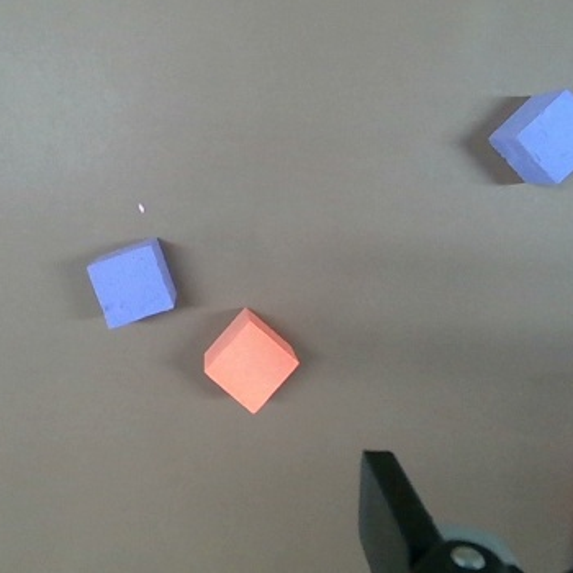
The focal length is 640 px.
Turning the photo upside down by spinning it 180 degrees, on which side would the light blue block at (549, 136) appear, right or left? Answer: left
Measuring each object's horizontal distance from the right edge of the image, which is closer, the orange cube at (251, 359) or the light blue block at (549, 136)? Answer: the light blue block
